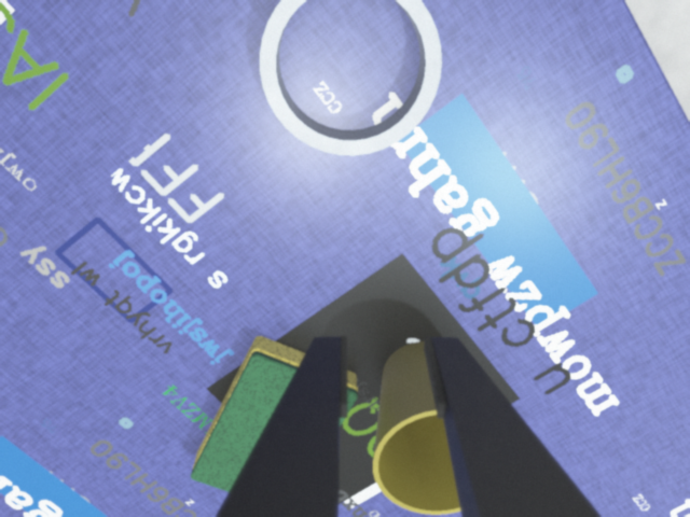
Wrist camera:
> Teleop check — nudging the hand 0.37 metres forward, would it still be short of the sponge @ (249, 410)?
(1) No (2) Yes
1
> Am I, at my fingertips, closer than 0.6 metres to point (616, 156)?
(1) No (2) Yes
2
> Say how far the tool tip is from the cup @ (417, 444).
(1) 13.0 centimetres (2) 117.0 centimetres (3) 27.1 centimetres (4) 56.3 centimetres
3
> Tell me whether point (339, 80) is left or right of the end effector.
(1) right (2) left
2
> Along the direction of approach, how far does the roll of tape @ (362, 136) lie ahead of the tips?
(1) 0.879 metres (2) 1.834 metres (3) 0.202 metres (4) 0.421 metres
3
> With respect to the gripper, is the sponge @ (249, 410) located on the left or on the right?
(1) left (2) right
1
